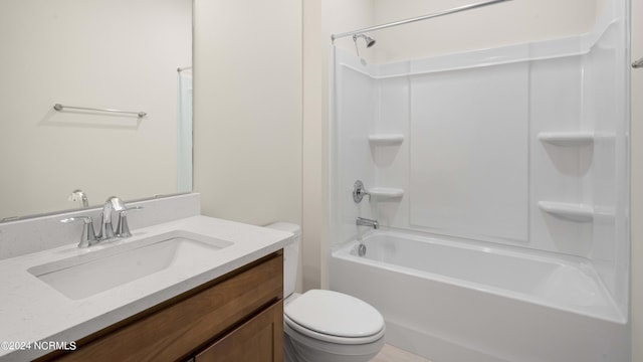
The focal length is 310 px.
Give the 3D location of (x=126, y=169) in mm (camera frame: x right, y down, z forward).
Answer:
(-710, -42, 1112)

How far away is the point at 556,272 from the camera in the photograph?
1.92 m

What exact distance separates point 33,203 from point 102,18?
25.1 inches

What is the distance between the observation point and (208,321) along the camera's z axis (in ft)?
2.49

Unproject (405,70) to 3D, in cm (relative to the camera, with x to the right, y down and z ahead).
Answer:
(70, -91, 254)

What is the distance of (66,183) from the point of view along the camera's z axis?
3.17 feet

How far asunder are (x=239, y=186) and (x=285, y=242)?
63 centimetres

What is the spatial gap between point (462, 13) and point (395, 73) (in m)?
0.64

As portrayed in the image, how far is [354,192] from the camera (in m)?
2.36

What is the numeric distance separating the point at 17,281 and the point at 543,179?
102 inches

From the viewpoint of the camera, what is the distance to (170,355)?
67 cm

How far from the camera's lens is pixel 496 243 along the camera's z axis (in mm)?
2219

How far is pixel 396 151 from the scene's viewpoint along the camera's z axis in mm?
2615

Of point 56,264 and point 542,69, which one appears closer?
point 56,264

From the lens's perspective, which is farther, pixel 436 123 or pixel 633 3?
pixel 436 123

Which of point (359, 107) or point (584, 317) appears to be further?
point (359, 107)

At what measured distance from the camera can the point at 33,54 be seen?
88 centimetres

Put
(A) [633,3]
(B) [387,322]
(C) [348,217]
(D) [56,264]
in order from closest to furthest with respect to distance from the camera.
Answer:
(D) [56,264]
(A) [633,3]
(B) [387,322]
(C) [348,217]

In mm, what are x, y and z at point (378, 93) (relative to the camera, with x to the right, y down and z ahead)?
(498, -771, 2684)

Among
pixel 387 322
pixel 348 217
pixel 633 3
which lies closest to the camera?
pixel 633 3

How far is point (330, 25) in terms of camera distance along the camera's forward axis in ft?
6.59

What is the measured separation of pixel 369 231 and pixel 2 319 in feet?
7.27

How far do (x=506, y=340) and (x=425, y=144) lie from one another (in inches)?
57.0
